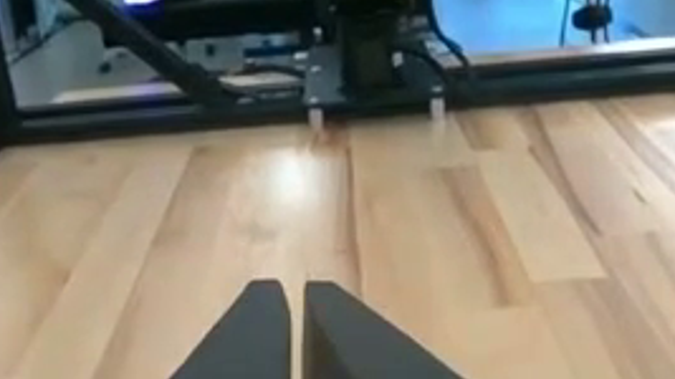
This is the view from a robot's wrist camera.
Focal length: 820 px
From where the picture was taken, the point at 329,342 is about 8.8 cm away.
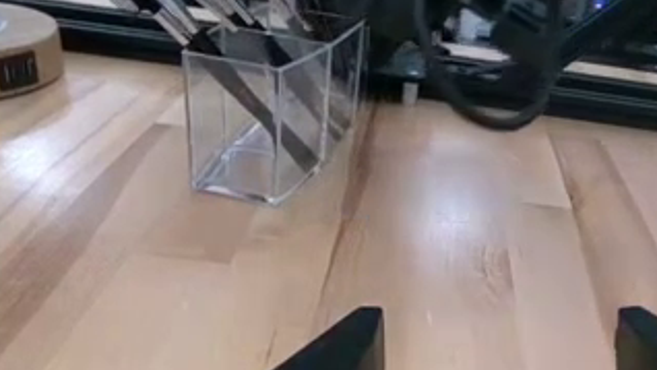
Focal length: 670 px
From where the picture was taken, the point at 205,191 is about 39.2 cm away.
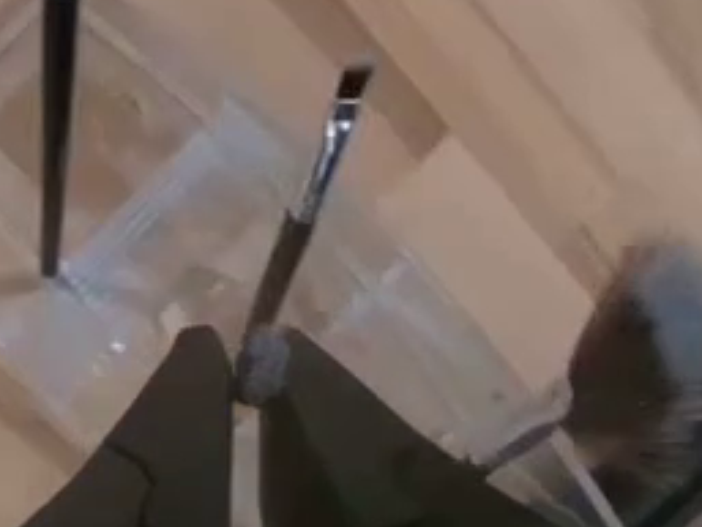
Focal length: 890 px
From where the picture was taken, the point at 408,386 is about 27.5 cm away.
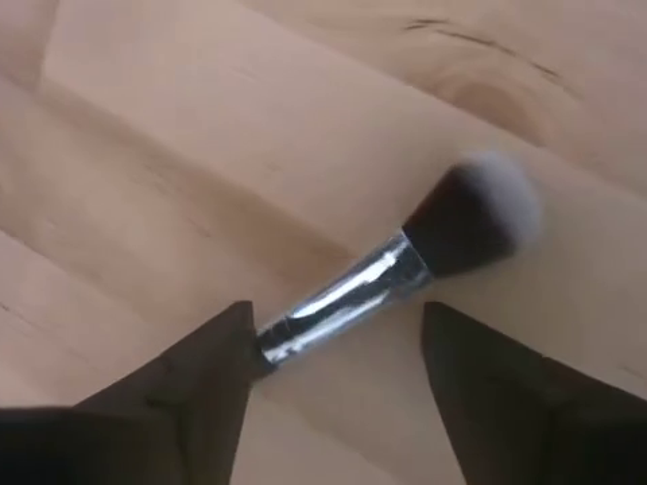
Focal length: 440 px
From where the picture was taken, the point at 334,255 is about 10.5 cm away.
